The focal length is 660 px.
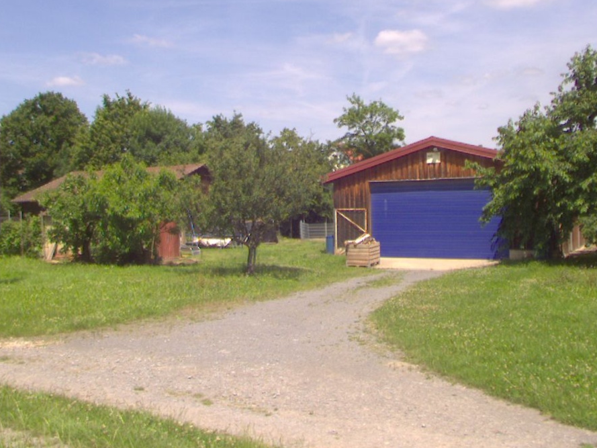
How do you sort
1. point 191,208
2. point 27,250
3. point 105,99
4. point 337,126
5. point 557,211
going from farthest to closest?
point 337,126 > point 105,99 > point 27,250 > point 557,211 > point 191,208

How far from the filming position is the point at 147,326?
11.9m

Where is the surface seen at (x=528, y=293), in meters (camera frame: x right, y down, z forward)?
(4.99, 1.45, 14.51)

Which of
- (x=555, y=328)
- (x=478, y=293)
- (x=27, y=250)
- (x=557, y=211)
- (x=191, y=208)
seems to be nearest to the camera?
(x=555, y=328)

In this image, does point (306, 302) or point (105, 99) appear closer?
point (306, 302)

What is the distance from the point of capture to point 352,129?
60.4m

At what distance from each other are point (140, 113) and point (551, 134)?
4022 centimetres

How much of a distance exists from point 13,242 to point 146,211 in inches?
362

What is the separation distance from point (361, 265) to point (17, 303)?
1578cm

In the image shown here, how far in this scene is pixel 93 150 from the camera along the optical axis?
55.1 m

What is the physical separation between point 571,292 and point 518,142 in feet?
25.2

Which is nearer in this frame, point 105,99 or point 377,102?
point 105,99

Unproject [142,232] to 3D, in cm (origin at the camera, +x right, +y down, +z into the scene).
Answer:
(-495, 26, 2072)

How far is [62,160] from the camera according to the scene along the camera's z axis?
187 feet

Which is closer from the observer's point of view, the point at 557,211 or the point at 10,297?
the point at 10,297

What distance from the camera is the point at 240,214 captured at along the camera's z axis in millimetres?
19028

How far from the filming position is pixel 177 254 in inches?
1022

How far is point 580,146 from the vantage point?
789 inches

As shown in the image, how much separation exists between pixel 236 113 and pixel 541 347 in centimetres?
6045

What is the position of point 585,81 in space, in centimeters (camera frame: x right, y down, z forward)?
(933, -444, 2163)

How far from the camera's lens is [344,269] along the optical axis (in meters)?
25.1

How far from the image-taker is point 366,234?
29.5 m

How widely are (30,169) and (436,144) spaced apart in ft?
135
